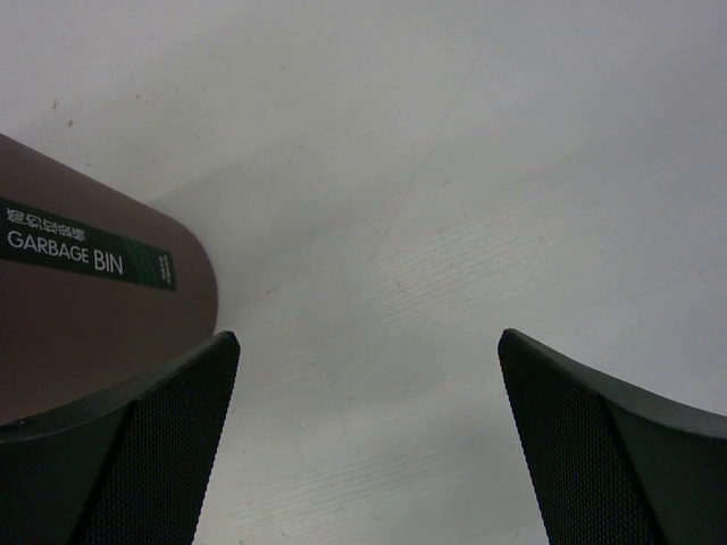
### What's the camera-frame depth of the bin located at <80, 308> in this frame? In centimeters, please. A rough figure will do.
21

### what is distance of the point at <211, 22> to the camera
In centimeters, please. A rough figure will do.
38

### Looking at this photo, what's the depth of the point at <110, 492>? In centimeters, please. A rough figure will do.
8

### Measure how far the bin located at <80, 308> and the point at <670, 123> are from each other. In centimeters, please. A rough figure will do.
36

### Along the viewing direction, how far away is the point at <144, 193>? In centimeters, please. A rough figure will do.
37

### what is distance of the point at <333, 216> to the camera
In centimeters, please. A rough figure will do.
33

